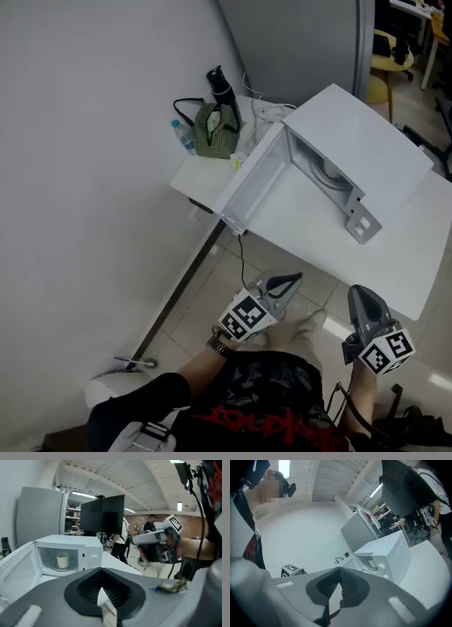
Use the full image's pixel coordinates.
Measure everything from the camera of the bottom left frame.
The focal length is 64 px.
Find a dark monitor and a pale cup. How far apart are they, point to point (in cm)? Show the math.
Dark monitor: at (103, 515), depth ≈ 128.9 cm
Pale cup: at (62, 559), depth ≈ 37.5 cm
Gap in the image plane ≈ 61.5 cm
Depth gap = 128.9 - 37.5 = 91.4 cm
Distance = √(gap in the image plane² + depth gap²) = √(61.5² + 91.4²) = 110.2 cm
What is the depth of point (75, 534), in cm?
250.9
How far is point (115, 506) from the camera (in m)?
1.126
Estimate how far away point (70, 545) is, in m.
0.330
